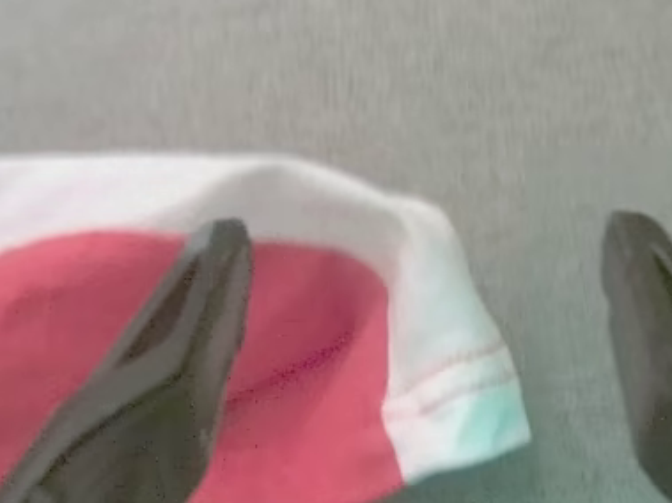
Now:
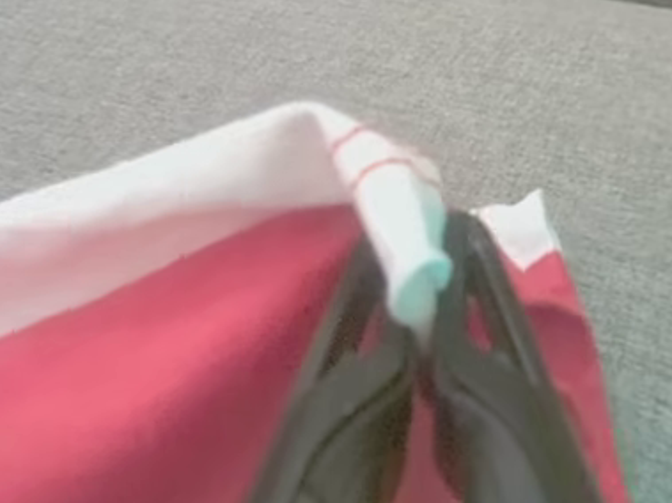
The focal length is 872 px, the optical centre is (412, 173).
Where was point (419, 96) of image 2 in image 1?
out of view
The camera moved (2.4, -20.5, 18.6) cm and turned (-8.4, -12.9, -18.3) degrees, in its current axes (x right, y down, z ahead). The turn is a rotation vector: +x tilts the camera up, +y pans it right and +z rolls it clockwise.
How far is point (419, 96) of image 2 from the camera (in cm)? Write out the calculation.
Match in image 1: out of view, so can't triangulate
Depth ≈ 19.7 cm
